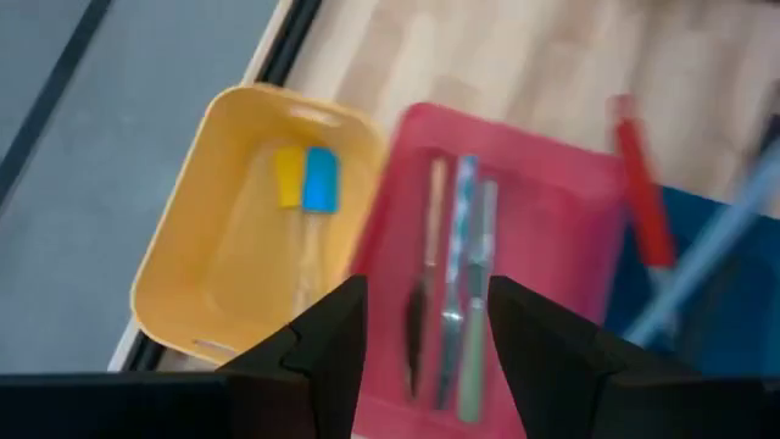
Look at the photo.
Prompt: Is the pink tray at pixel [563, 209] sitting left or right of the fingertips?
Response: I'm going with right.

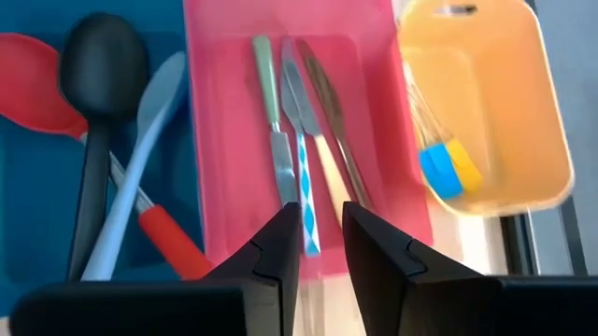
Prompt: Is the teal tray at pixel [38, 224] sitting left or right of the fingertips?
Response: I'm going with left.

